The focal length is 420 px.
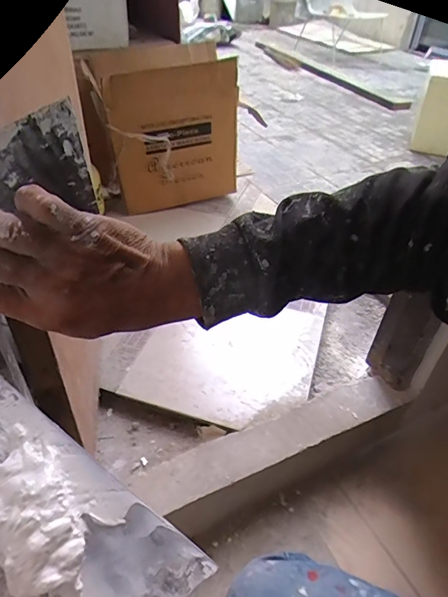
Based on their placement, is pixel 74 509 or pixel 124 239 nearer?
pixel 74 509

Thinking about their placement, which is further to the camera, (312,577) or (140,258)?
(312,577)

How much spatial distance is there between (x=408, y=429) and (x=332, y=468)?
195 mm

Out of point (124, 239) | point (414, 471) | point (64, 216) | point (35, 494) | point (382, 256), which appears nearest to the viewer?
point (35, 494)

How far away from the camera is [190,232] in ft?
5.175

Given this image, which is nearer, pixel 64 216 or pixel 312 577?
pixel 64 216

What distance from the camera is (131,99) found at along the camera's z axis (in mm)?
1289

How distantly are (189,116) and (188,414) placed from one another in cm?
96.3

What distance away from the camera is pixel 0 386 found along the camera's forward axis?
0.229 meters

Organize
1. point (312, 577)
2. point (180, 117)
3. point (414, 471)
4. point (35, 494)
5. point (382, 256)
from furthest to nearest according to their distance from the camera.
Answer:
point (180, 117) → point (414, 471) → point (312, 577) → point (382, 256) → point (35, 494)

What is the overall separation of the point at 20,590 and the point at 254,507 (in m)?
0.757

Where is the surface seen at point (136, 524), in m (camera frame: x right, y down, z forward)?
(-0.042, 0.109, 0.204)

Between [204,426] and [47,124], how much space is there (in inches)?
29.27

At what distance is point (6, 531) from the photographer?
18.9 centimetres

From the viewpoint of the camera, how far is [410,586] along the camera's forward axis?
0.777 meters

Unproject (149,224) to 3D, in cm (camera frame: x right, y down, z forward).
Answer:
(-27.8, -27.5, 157.6)

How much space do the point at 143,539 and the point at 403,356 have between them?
2.760ft

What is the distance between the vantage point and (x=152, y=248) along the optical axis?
0.960 ft

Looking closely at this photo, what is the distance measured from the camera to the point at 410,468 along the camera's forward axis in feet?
3.135

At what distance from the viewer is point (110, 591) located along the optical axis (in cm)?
19.2

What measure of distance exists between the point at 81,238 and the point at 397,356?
0.847 meters

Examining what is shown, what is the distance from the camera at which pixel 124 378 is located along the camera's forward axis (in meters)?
0.974

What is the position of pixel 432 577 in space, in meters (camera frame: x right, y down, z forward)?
(0.386, 0.518, 0.787)
